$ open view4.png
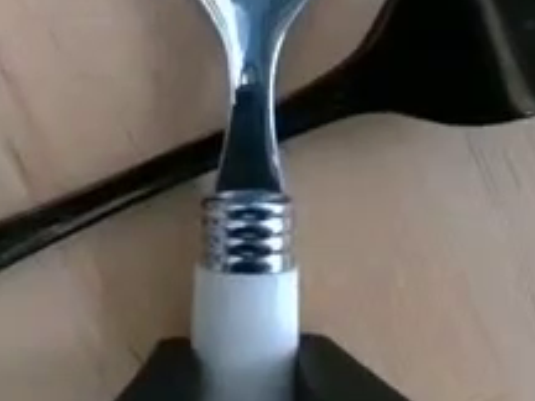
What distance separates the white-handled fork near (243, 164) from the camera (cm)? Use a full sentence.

In this image, the depth of the white-handled fork near (243, 164) is roughly 9.5 cm.

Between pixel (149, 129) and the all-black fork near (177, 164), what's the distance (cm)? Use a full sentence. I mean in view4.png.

As the crow flies, pixel (149, 129) to the all-black fork near (177, 164) is 0.6 cm.

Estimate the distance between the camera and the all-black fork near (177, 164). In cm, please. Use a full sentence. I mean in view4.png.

From the lens, the all-black fork near (177, 164) is about 10.5 cm away.

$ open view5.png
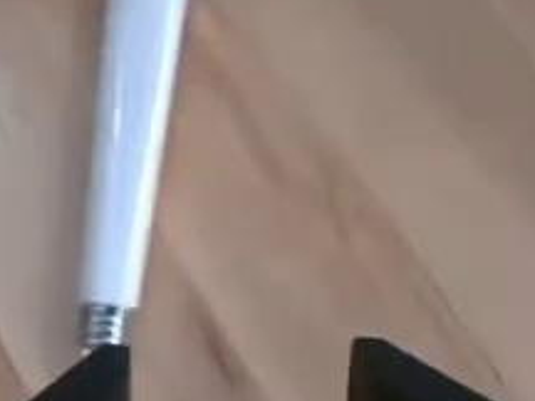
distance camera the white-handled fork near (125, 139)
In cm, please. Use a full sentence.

In this image, the depth of the white-handled fork near (125, 139) is roughly 18.2 cm.

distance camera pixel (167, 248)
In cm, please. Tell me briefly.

The camera sees pixel (167, 248) at a depth of 18.2 cm.

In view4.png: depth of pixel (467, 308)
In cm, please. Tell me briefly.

The camera sees pixel (467, 308) at a depth of 11.2 cm.

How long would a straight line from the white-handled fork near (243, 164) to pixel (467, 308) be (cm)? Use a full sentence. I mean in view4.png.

In the real scene, the white-handled fork near (243, 164) and pixel (467, 308) are separated by 3.9 cm, point to point.

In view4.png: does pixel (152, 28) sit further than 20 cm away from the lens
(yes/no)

No.

